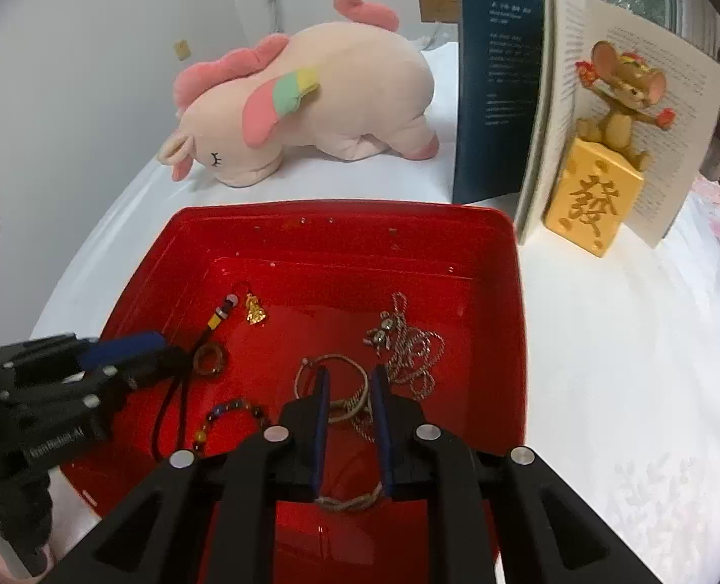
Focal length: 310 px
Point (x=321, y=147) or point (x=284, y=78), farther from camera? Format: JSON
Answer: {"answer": "point (x=321, y=147)"}
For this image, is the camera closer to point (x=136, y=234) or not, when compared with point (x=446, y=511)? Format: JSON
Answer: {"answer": false}
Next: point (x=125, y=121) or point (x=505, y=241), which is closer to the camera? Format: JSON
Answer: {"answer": "point (x=505, y=241)"}
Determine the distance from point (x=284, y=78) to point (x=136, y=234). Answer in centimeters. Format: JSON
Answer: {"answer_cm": 28.9}
